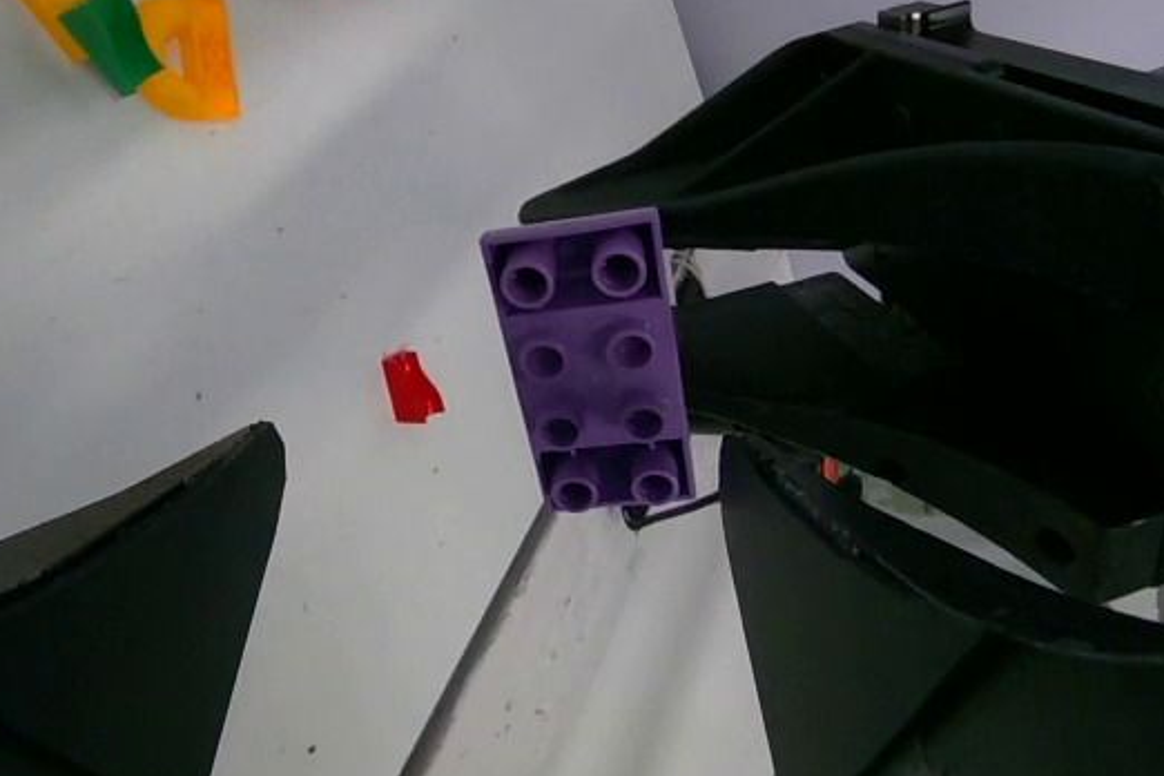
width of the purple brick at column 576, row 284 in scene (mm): 30
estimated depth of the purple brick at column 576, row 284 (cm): 15.5
